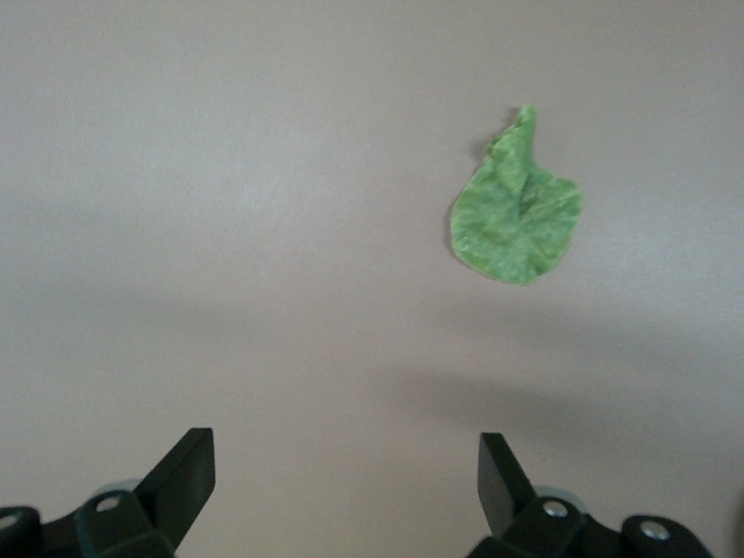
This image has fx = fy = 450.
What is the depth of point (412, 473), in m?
0.427
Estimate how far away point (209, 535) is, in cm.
44.5
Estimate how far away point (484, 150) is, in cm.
39.5
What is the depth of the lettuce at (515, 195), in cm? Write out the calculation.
True span ≈ 10.0 cm
Opposite edges: (475, 172), (574, 229)
Apparent span = √((574 - 475)² + (229 - 172)²) = 114 px
Distance from the camera = focal length × true span / apparent span = 450 × 10.0 / 114 = 39.5 cm
